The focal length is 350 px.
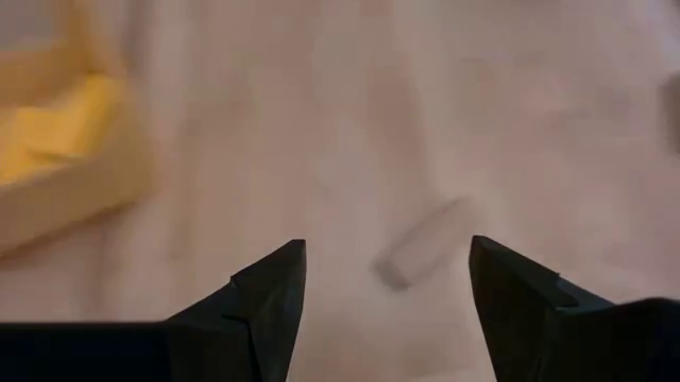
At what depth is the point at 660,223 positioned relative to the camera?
256mm

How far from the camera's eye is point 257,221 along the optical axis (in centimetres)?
24.8

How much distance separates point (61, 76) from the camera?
0.272 meters

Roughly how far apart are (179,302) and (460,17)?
350 millimetres

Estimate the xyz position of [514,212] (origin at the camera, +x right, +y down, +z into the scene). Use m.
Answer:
(0.129, 0.015, 0.256)

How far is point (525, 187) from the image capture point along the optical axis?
0.870ft

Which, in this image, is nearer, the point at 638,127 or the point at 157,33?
the point at 638,127

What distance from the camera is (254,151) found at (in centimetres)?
27.1

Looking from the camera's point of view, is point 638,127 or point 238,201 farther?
point 638,127

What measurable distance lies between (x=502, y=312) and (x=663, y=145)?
0.311m

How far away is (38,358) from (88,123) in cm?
28.8

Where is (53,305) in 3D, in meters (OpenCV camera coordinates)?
(-0.188, 0.073, 0.222)

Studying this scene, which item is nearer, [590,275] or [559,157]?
[590,275]

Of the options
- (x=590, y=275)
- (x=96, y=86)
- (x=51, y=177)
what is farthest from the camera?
(x=96, y=86)

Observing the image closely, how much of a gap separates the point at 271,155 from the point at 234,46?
0.399ft

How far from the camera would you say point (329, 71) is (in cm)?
30.4

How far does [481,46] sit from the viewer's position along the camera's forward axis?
32.1 centimetres

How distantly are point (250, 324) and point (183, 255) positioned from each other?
0.200 metres

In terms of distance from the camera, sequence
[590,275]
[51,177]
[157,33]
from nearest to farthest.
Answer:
1. [51,177]
2. [590,275]
3. [157,33]

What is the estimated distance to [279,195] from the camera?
0.841 feet

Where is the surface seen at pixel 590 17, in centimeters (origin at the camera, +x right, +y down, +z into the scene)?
(24.9, -17.6, 34.2)

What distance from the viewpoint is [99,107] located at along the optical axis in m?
0.269

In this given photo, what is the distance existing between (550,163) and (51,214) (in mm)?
361
